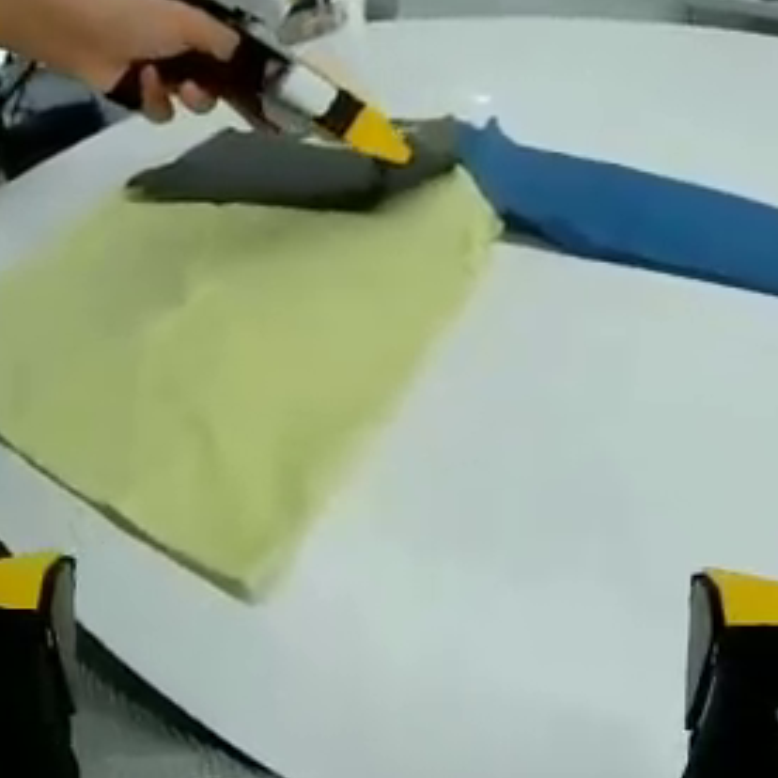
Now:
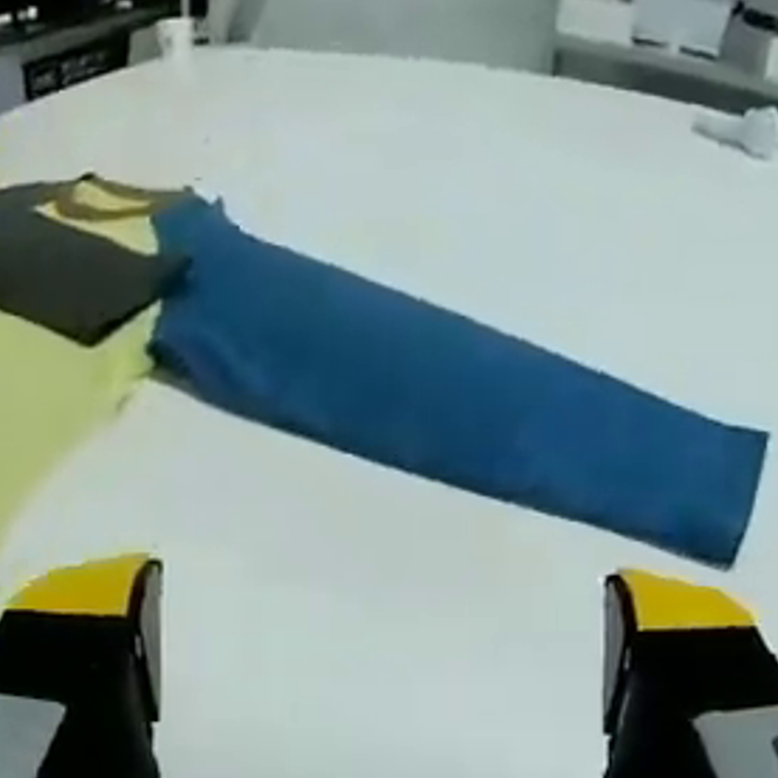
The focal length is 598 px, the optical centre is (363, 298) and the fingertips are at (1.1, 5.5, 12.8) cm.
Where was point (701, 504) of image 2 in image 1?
out of view
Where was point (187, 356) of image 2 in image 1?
[535, 220]
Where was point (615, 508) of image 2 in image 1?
out of view
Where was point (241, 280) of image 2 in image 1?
[548, 173]
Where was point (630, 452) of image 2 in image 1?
out of view
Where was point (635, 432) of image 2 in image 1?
out of view
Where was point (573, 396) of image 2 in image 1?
out of view
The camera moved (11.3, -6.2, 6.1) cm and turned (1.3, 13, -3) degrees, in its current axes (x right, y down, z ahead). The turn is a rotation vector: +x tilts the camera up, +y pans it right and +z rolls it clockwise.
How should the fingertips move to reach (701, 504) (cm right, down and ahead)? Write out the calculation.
In image 1: out of view, so can't triangulate
Depth ~ 21.3 cm
Right of the camera ~ 14.3 cm
Down from the camera ~ 8.8 cm
From the fingertips = (right, down, depth) - fingertips = (14.3, 8.8, 21.3) - (1.1, 5.5, 12.8) = (13.2, 3.3, 8.5) cm
If I closed now, would that point be between the fingertips? no
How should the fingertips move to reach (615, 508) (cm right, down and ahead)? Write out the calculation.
In image 1: out of view, so can't triangulate
Depth ~ 21.6 cm
Right of the camera ~ 10.2 cm
Down from the camera ~ 8.5 cm
From the fingertips = (right, down, depth) - fingertips = (10.2, 8.5, 21.6) - (1.1, 5.5, 12.8) = (9.1, 3.0, 8.8) cm
If I closed now, would that point be between the fingertips? no
